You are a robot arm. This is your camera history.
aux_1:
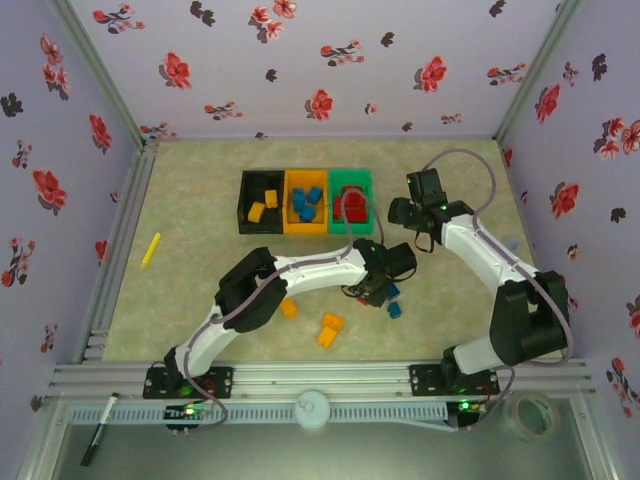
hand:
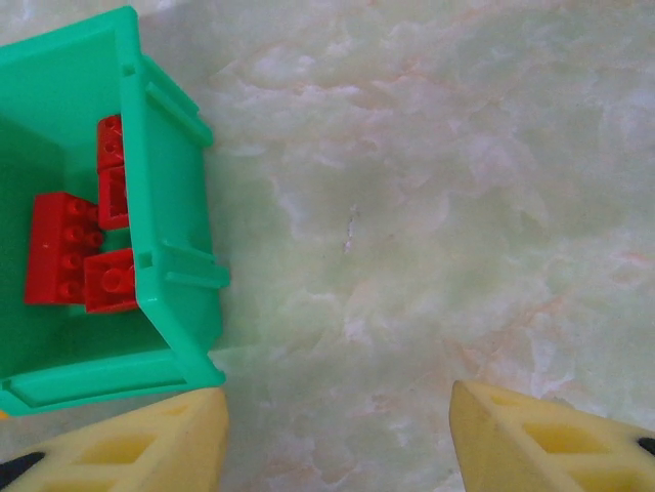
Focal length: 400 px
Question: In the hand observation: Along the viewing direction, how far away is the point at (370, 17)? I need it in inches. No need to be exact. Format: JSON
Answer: {"answer_in": 10}

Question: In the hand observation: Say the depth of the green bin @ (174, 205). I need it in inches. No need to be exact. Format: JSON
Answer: {"answer_in": 8}

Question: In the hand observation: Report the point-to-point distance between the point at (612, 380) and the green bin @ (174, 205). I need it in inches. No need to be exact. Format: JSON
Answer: {"answer_in": 9}

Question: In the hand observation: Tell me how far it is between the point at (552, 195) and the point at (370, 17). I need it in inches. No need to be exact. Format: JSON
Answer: {"answer_in": 6}

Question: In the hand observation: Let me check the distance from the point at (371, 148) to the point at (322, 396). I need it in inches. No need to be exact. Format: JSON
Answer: {"answer_in": 6}

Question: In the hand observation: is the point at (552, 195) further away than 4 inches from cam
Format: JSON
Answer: {"answer": true}

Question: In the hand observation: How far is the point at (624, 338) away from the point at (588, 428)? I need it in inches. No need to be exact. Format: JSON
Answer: {"answer_in": 6}

